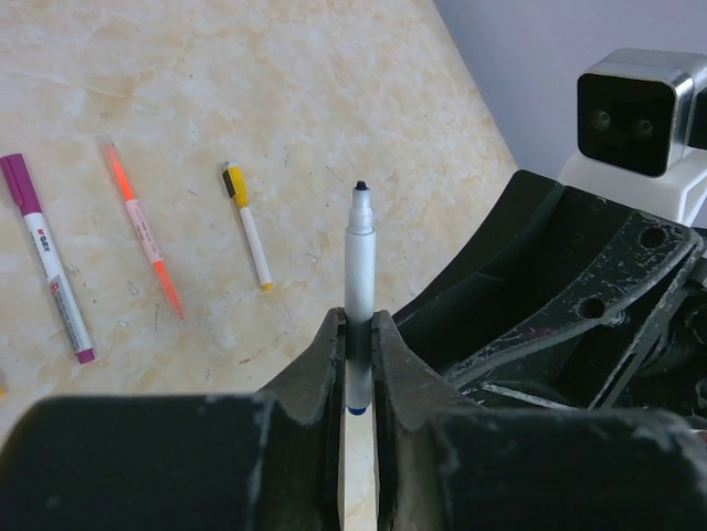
Comparing how far the surface at (251, 294) and the surface at (642, 331) are from the camera, the farther is the surface at (251, 294).
The surface at (91, 160) lies at a distance from the surface at (115, 164) of about 1.6 cm.
In the real scene, the surface at (642, 331) and the surface at (363, 427) are separated by 28.5 cm, point to point.
Looking at the surface at (620, 485) and the surface at (363, 427), the one further back is the surface at (363, 427).
The distance from the camera to the surface at (115, 164) is 31.0 cm.
The surface at (91, 160) lies at roughly 30.6 cm from the camera.
